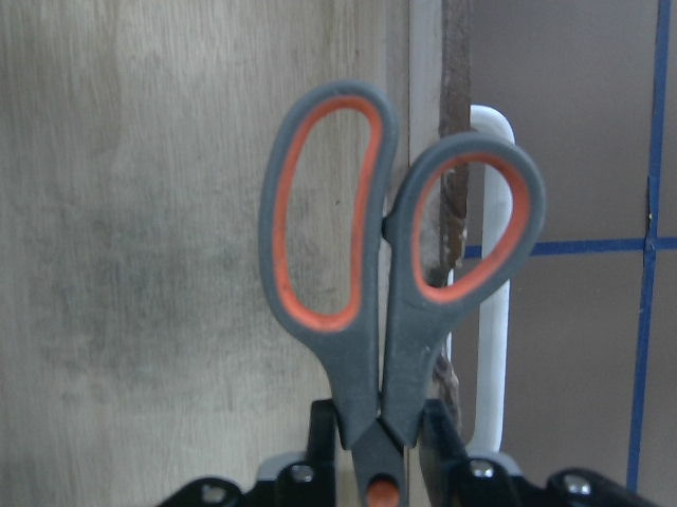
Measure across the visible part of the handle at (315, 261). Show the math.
Physical size ≈ 3.4 cm
Opposite edges: (259, 257), (377, 266)
Apparent size = √((377 − 259)² + (266 − 257)²) = 118 px
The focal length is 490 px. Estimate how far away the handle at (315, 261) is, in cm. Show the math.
Distance = focal length × physical size / apparent size = 490 × 3.4 / 118 = 14.1 cm
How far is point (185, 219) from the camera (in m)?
0.214
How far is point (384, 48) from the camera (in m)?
0.199
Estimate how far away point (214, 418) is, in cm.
23.0
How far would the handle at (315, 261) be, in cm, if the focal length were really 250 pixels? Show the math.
Distance = focal length × physical size / apparent size = 250 × 3.4 / 118 = 7.2 cm
